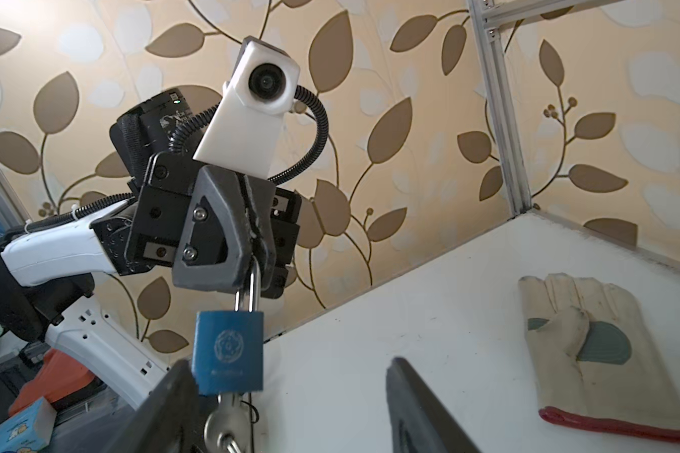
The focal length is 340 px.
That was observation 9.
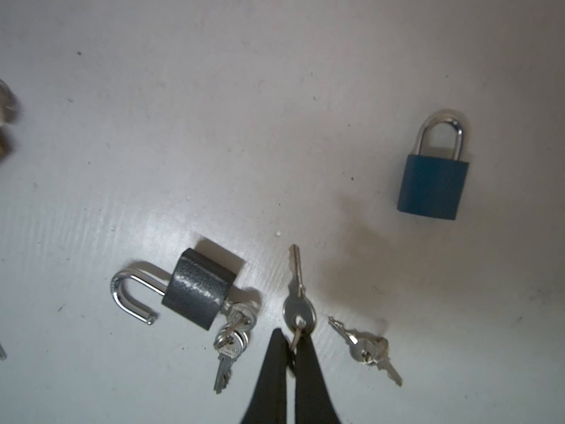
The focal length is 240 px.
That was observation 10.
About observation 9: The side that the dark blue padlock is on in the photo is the left.
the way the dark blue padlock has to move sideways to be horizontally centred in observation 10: left.
